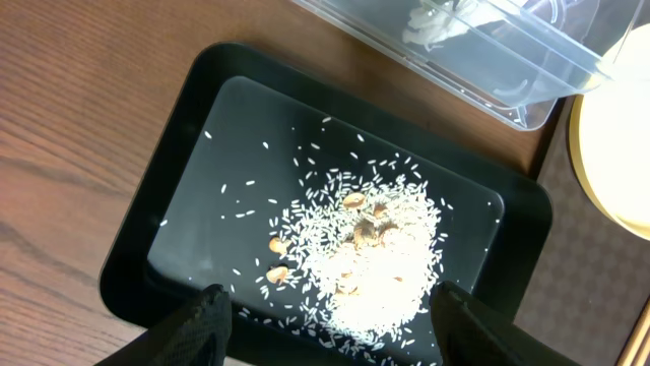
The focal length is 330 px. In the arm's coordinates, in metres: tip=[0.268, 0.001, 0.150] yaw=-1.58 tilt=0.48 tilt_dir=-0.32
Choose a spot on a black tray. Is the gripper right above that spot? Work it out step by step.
Black tray: pixel (251, 102)
Where the gripper would land: (293, 228)
Offset right in the picture ≈ -0.033 m
Offset up in the picture ≈ 0.094 m
Picture right, in the arm's axes = (cos(yaw), sin(yaw)) = (cos(-1.58), sin(-1.58)) = (-0.009, -1.000)
Picture up, in the arm's axes = (-sin(yaw), cos(yaw)) = (1.000, -0.009)
Move = offset right * picture right + offset up * picture up = -0.033 * (-0.009, -1.000) + 0.094 * (1.000, -0.009) = (0.094, 0.032) m
Goal = tip + move = (0.268, 0.001) + (0.094, 0.032) = (0.362, 0.033) m
Length of the move = sqrt(0.094^2 + 0.032^2) = 0.099 m
Lined up (within 0.02 m)? 0.099 >= 0.02, so no
